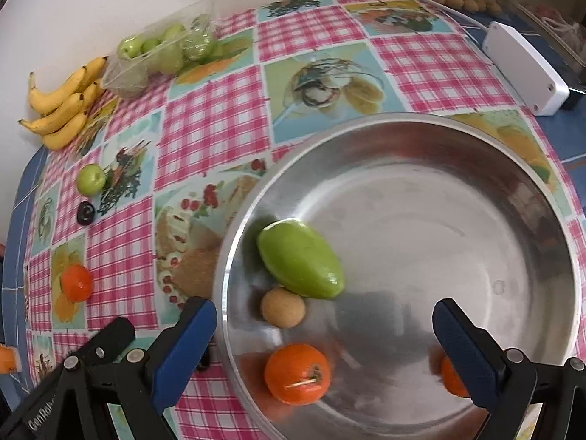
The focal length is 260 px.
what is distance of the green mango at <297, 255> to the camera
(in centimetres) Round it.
Its depth is about 14 cm.
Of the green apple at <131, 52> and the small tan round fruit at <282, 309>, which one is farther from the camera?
The green apple is deeper.
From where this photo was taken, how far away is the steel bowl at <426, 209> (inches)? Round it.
Looks like 7 in.
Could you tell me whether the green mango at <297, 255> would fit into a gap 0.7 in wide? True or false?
false
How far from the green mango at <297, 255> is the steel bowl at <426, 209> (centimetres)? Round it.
That's roughly 10 cm.
